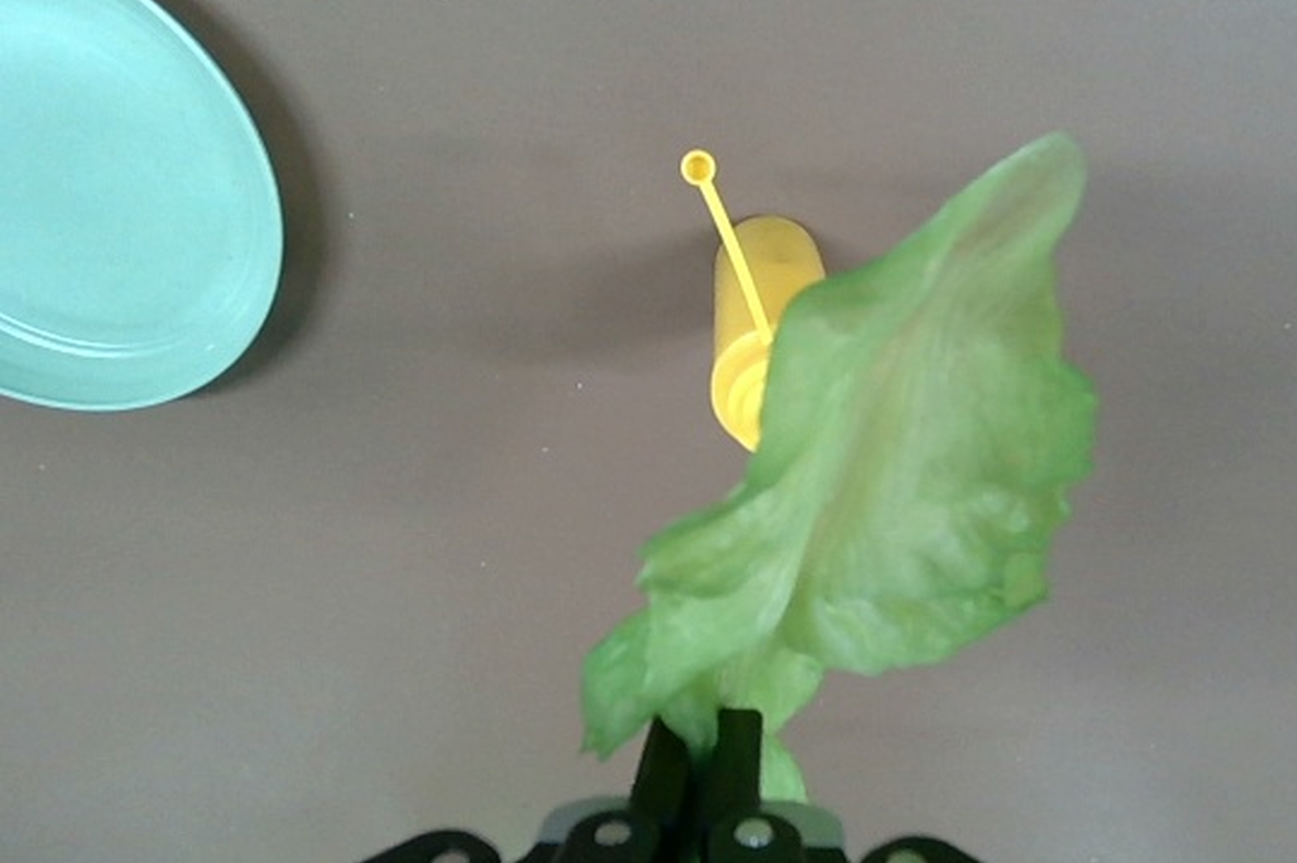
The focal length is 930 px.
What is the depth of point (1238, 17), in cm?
38.6
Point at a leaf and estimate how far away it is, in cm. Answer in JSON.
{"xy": [897, 507], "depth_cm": 14.0}
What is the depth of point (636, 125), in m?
0.396
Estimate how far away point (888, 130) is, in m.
0.401
